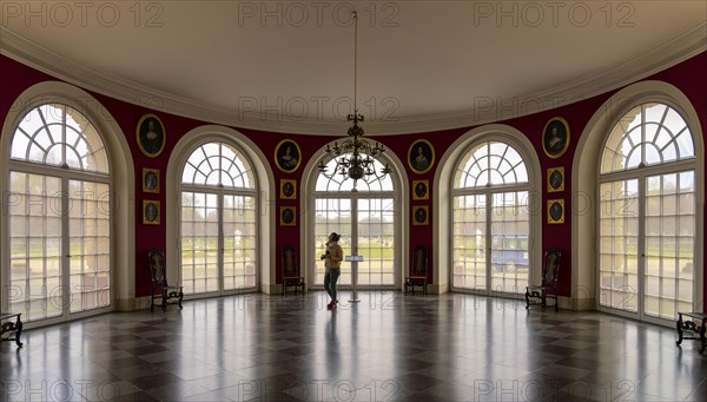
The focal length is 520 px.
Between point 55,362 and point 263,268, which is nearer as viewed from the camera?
point 55,362

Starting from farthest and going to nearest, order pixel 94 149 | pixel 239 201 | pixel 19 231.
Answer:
1. pixel 239 201
2. pixel 94 149
3. pixel 19 231

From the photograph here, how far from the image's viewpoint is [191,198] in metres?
10.7

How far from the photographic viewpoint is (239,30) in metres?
6.48

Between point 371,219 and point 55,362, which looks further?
point 371,219

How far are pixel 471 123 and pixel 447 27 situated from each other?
16.3 feet

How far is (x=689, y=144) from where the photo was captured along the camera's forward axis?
24.4 ft

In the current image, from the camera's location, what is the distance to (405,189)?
1199 cm

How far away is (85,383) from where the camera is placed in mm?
5027

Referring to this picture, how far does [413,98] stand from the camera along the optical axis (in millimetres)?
9836

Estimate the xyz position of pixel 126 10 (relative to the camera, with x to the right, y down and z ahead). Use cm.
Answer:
(-258, -217, 593)

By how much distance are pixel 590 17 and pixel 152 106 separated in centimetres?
737

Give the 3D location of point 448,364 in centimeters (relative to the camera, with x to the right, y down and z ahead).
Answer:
(104, 179, 570)

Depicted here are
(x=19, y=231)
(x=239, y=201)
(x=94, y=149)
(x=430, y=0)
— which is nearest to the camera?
(x=430, y=0)

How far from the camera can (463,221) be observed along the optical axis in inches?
461

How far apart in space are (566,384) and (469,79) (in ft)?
17.0

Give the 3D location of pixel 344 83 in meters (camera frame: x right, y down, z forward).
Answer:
(-0.15, -1.99, 8.77)

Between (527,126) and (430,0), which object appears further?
(527,126)

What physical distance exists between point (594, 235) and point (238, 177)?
7322 mm

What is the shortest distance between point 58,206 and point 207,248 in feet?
11.0

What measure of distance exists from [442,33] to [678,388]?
4641 mm

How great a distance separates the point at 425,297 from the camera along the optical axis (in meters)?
11.0

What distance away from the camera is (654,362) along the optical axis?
5.81 m
